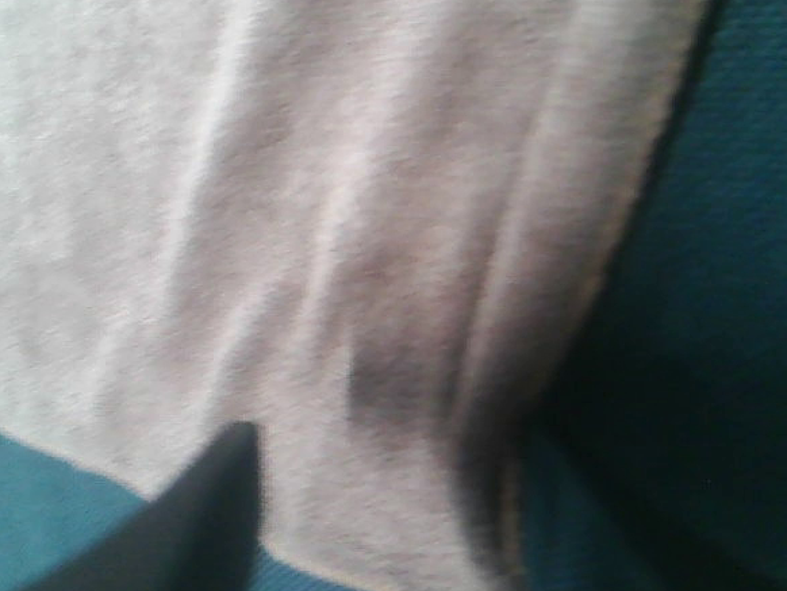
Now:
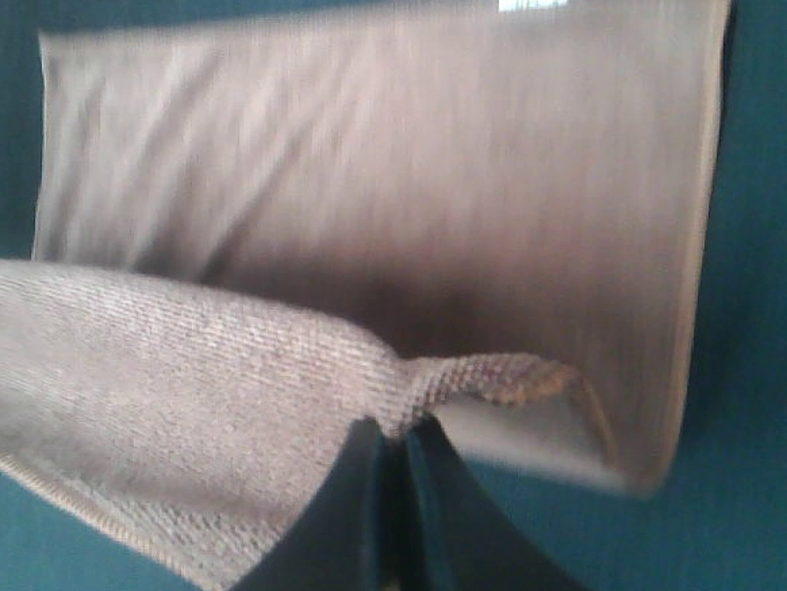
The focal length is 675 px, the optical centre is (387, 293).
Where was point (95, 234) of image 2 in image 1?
out of view
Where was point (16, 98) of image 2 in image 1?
out of view
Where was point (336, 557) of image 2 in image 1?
on the gripper
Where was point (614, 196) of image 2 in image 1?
out of view
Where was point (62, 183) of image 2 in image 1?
out of view
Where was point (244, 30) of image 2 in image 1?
out of view
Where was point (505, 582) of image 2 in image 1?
on the gripper
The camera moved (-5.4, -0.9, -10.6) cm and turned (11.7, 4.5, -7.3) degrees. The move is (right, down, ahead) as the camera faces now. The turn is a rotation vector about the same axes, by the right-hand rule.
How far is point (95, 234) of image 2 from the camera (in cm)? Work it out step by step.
Match in image 1: out of view, so can't triangulate
Estimated depth ≈ 33.5 cm
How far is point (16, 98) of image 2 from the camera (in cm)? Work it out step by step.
Match in image 1: out of view, so can't triangulate
Estimated depth ≈ 36.5 cm
